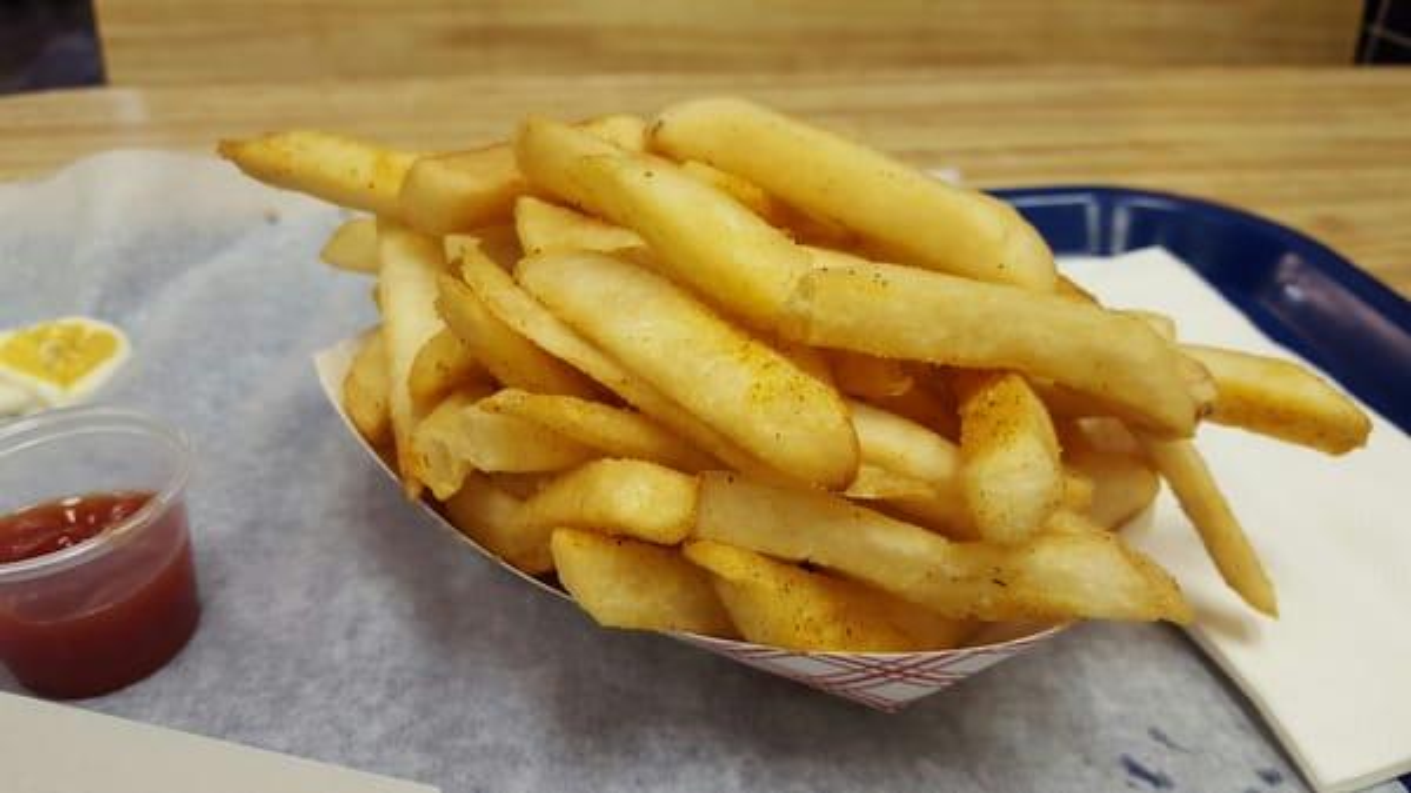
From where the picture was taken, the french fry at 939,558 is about 0.31 metres away.
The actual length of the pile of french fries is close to 0.19 metres.
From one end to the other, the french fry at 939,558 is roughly 0.08 metres.
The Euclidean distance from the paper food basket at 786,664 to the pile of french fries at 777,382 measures 0.05 metres.
